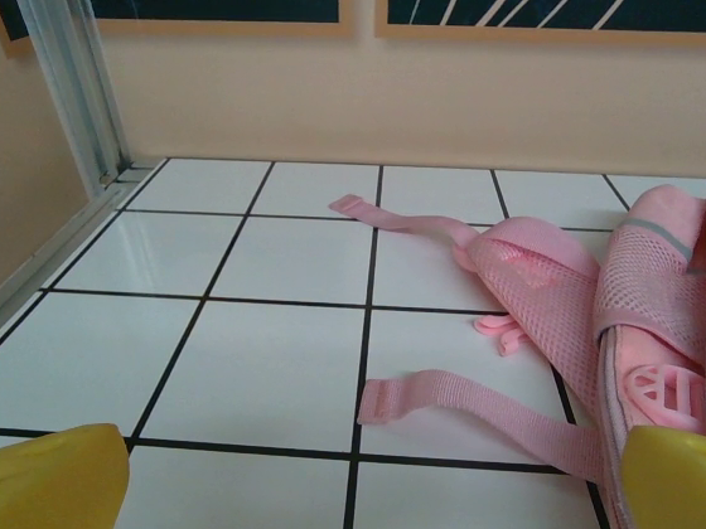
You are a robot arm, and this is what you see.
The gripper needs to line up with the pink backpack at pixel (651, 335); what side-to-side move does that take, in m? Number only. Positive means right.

0.127

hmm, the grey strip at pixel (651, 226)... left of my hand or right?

right

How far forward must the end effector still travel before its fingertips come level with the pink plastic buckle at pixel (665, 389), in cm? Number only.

8.7

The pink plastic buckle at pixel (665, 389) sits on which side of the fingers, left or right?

right

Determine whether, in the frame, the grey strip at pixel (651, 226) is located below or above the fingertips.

above

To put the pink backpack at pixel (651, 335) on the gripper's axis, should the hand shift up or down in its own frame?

down

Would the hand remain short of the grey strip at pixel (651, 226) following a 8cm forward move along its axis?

yes

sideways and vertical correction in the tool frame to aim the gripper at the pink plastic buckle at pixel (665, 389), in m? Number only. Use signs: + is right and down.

(0.118, 0.058)

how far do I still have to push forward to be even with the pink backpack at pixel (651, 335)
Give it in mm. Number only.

119

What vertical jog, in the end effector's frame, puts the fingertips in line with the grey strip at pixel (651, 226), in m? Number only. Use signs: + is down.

0.032

